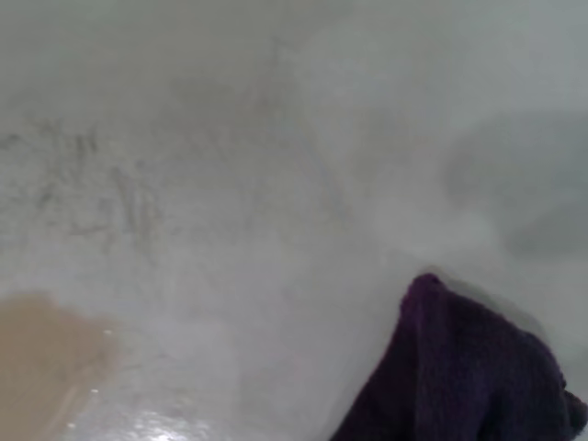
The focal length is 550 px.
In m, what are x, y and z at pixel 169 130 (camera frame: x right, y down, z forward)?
(-0.049, -0.034, 0.209)

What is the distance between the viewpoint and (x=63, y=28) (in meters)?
0.217

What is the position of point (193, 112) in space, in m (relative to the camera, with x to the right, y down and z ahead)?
(-0.040, -0.041, 0.210)

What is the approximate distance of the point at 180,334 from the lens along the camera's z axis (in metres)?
0.197

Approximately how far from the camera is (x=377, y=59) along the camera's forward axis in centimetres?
21.0

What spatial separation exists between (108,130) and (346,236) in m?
0.097

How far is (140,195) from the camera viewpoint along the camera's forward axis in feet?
0.674

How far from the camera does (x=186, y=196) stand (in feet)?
0.672

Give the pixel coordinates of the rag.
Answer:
(459, 372)

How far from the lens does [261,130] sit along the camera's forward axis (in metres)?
0.208

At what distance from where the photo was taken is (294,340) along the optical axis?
0.641 feet

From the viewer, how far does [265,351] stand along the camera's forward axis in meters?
0.195

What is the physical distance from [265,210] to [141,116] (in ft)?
0.194

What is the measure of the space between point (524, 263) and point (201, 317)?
11.5cm

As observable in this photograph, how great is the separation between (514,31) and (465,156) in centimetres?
5.2
